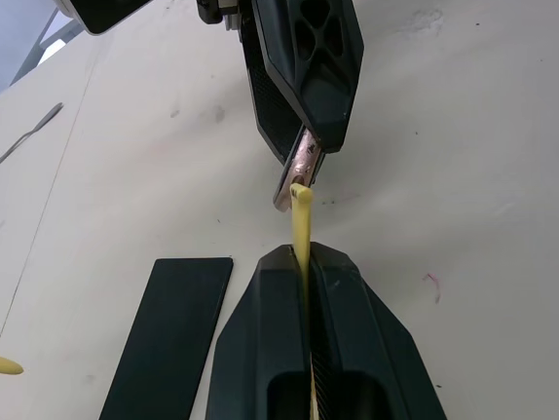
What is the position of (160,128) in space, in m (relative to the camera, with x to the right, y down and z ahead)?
(-0.101, -0.069, 0.324)

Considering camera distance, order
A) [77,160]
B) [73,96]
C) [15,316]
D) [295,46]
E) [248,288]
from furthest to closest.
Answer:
[73,96], [77,160], [15,316], [295,46], [248,288]

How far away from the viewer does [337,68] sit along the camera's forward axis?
0.333 ft

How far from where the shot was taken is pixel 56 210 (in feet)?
1.155

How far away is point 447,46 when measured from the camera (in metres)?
0.204

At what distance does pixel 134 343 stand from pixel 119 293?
0.046 metres

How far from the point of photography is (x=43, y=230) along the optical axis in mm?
345

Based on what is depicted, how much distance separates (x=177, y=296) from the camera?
20.7cm

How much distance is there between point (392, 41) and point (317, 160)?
15.8 centimetres

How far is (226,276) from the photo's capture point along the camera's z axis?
0.650 ft

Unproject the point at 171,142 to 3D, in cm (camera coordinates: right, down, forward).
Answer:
(-8.5, -5.3, 30.1)

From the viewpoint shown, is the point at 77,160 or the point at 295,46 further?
the point at 77,160

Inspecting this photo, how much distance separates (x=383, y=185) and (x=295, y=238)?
0.100 meters

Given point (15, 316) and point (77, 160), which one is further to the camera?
point (77, 160)

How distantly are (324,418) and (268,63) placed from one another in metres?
0.087

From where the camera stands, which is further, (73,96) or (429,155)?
(73,96)

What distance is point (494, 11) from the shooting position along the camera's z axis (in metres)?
0.201

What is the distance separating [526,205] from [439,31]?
0.119 metres

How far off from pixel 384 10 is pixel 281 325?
0.246 m

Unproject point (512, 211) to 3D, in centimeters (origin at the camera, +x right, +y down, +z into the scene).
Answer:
(8.8, 0.1, 14.5)

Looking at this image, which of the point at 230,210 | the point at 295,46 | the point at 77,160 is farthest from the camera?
the point at 77,160

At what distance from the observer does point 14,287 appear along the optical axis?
0.317 m

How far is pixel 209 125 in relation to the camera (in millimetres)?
285
